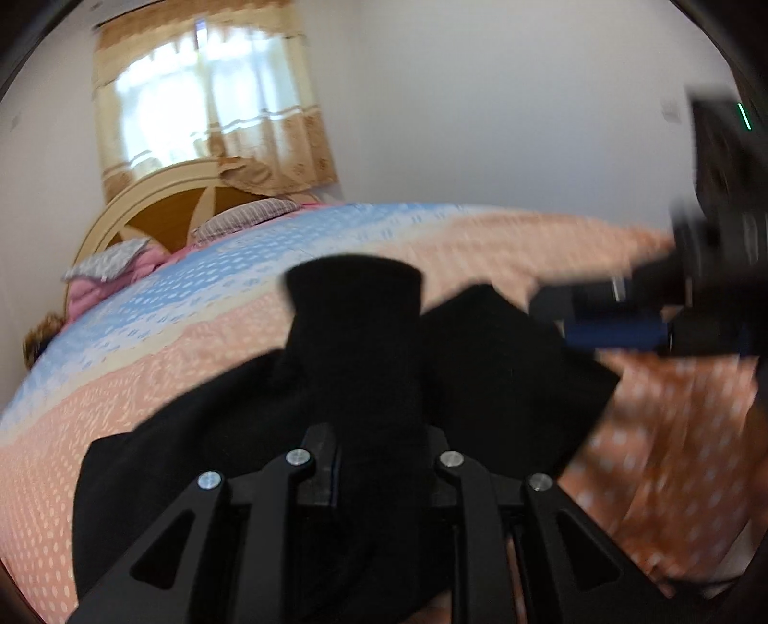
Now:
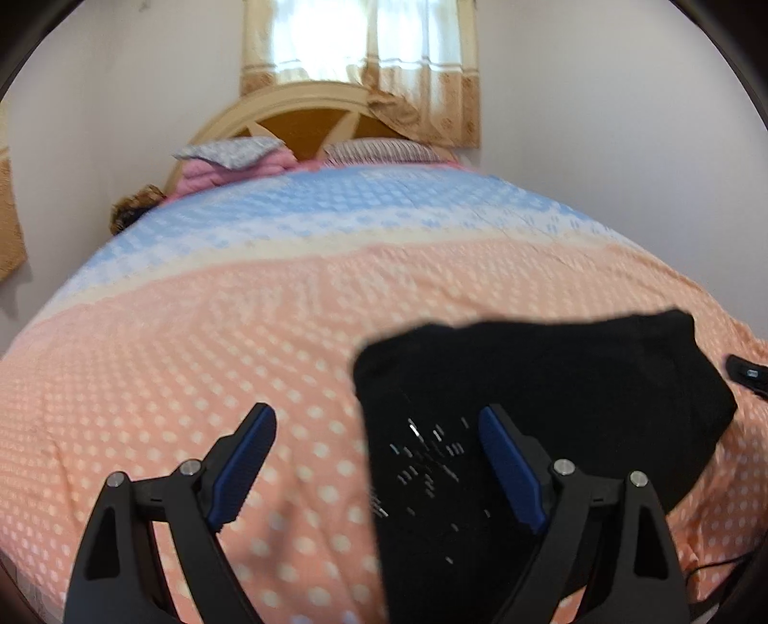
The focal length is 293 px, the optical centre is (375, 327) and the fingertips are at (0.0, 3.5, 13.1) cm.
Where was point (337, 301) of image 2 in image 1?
[144, 396]
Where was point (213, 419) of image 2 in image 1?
[68, 516]
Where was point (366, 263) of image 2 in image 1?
[178, 349]
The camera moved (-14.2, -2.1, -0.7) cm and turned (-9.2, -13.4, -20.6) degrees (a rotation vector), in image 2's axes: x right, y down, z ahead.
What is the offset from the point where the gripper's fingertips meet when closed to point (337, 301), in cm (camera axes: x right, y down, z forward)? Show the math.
Match in image 1: (144, 396)
Lens distortion: too large to triangulate
Depth ≈ 28.3 cm
Right of the camera = (x − centre x) × depth / focal length = (337 − 375) × 28.3 / 293 = -3.7 cm
Down from the camera = (y − centre y) × depth / focal length = (301 − 327) × 28.3 / 293 = -2.5 cm
Offset = (right, down, depth) − fingertips = (-3.7, -2.5, 28.3) − (0.0, 3.5, 13.1) = (-3.7, -6.0, 15.2) cm
Between the fingers? no
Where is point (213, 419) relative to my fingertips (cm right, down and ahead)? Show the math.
Match in image 1: (68, 516)
Lens distortion: too large to triangulate
Depth ≈ 17.0 cm
Right of the camera ≈ -11.0 cm
Down from the camera ≈ 6.2 cm
Offset = (right, down, depth) − fingertips = (-11.0, 6.2, 17.0) − (0.0, 3.5, 13.1) = (-11.0, 2.7, 3.9) cm
Between the fingers? no
